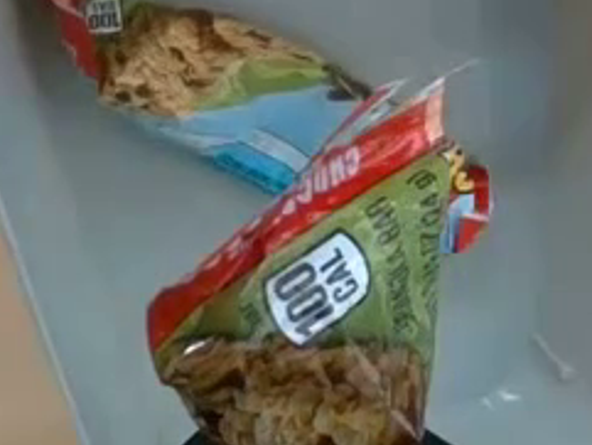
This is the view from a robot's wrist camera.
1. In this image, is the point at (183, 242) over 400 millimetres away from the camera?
no
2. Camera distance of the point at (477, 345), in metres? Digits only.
0.248
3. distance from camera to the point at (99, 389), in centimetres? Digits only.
16.0
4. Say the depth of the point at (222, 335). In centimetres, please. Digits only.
8.6
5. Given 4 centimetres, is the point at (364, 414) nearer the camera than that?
no
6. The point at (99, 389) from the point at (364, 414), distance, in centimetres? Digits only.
9.0
